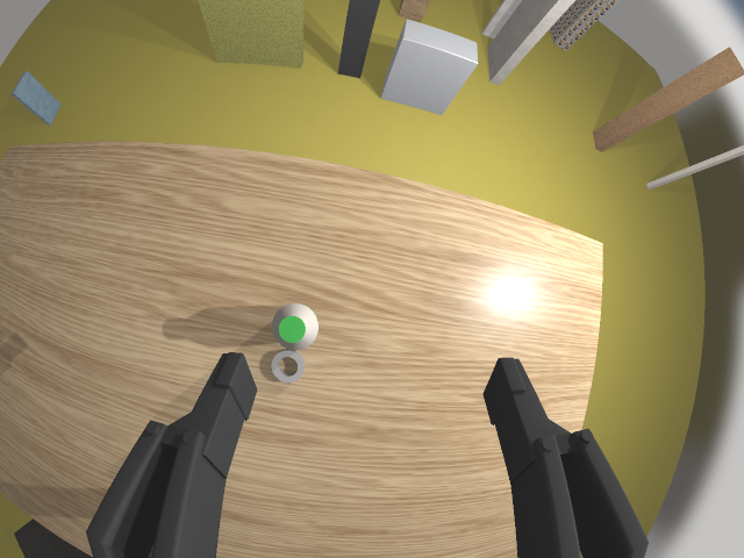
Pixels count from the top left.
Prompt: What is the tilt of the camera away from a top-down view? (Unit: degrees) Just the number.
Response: 12

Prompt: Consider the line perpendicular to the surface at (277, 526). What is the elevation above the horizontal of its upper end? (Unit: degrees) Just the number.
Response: 90

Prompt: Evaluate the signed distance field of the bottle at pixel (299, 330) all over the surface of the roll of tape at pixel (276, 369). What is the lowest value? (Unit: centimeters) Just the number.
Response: 1.6

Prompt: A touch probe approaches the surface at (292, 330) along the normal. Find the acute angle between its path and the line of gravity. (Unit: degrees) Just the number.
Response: 0

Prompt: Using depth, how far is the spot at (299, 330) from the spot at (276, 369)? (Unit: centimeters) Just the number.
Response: 16.8

